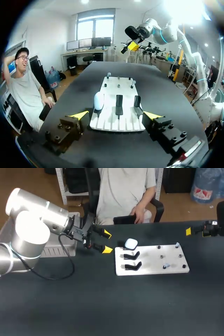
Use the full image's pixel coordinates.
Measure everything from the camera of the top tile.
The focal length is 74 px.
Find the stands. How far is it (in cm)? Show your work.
Position in the image: (119, 104)
Edges: (119, 94), (119, 118)
Size in pixels = 118 - 94 = 24 px
Physical size ≈ 7.3 cm
Depth = focal length * physical size / size in pixels = 74 * 7.3 / 24 = 22.5 cm
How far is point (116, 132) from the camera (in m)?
0.165
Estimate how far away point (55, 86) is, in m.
1.475
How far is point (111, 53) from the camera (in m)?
2.573
